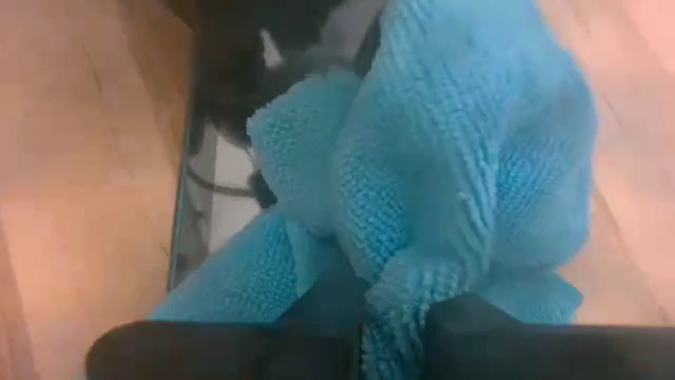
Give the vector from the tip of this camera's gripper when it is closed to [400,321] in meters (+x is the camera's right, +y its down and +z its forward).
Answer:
(0.003, 0.010, -0.032)

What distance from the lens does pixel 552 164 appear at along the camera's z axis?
0.341 ft

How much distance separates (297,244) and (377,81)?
55 millimetres

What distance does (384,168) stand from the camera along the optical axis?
97 millimetres

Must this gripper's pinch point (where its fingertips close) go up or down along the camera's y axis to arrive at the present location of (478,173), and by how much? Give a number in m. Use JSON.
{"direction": "up", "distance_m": 0.024}

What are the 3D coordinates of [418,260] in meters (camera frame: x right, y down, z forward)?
(0.020, 0.017, 0.087)

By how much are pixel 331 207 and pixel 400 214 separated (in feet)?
0.068

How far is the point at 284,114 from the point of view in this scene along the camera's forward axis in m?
0.115

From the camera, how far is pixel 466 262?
8.8cm

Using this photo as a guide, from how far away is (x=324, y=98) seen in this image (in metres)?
0.116

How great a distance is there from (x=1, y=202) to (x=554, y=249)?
0.204 m

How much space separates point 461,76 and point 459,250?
0.047m

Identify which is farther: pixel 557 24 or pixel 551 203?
pixel 557 24

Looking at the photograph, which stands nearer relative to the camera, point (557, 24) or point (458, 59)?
point (458, 59)

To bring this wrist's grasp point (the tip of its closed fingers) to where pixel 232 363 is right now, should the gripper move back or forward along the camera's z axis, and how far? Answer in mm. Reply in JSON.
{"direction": "back", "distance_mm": 73}

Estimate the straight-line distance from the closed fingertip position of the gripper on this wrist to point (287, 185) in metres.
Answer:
0.035

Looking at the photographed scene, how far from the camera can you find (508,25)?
0.323 feet

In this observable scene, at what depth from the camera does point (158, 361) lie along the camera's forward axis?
0.036 metres

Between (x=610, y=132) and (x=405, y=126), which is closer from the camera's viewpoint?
(x=405, y=126)

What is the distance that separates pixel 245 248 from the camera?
0.109 meters

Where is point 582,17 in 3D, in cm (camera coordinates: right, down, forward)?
(13.4, -9.7, 18.8)

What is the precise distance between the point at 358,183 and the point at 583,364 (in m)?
0.067

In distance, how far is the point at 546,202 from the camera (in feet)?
0.351

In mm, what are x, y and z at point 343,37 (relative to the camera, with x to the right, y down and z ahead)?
(1, -70, 154)
